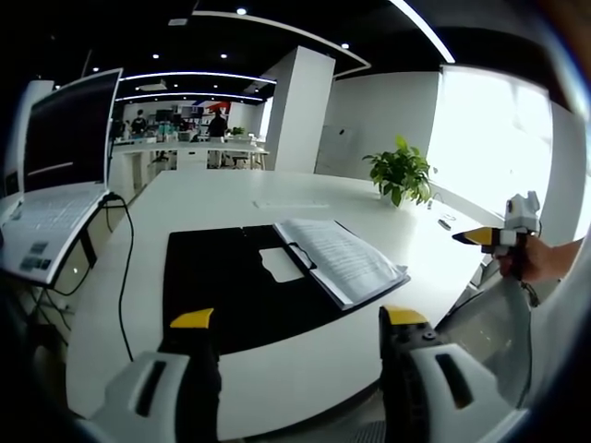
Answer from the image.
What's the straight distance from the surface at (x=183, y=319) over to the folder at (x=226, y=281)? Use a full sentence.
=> In the real scene, the surface at (x=183, y=319) and the folder at (x=226, y=281) are separated by 24 centimetres, point to point.
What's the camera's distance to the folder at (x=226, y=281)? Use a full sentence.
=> The depth of the folder at (x=226, y=281) is 31 centimetres.
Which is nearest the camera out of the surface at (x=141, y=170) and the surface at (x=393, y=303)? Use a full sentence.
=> Between the surface at (x=141, y=170) and the surface at (x=393, y=303), the one that comes first in depth is the surface at (x=393, y=303).
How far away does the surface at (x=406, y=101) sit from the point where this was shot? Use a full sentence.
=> The z-distance from the camera to the surface at (x=406, y=101) is 223 centimetres.
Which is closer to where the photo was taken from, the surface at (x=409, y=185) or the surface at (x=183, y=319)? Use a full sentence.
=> Weighing the surface at (x=409, y=185) against the surface at (x=183, y=319) for camera distance, the nearer is the surface at (x=183, y=319).
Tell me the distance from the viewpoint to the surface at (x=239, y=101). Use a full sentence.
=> Seen from the camera, the surface at (x=239, y=101) lies at a depth of 576 centimetres.
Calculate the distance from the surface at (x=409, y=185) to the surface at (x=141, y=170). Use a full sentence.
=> In the real scene, the surface at (x=409, y=185) and the surface at (x=141, y=170) are separated by 346 centimetres, point to point.
